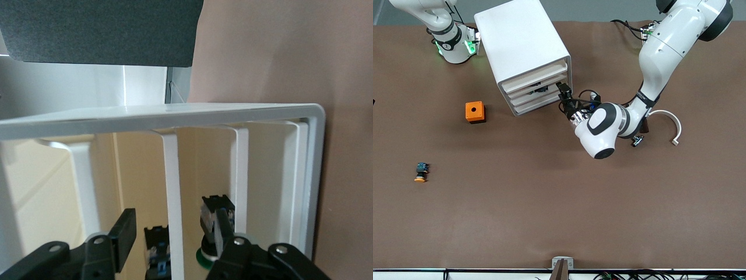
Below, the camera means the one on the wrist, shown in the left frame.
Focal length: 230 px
Say whether the white drawer @ (173, 192) is less than 0.085 metres from the pincer tips.
A: No
B: Yes
B

